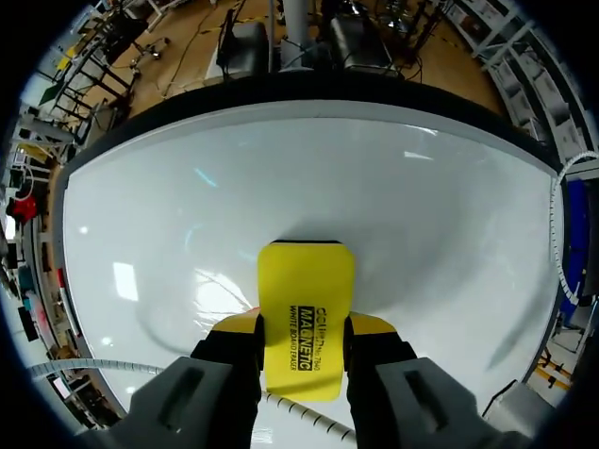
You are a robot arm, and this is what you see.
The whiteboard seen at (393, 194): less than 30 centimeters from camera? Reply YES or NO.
YES.
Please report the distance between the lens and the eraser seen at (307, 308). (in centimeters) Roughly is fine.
9
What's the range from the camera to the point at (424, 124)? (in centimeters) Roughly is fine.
12
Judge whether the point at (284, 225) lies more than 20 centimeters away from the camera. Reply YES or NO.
NO.
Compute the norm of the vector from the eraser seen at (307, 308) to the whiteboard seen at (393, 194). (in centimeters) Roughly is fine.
9
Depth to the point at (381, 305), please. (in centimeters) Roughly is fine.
12
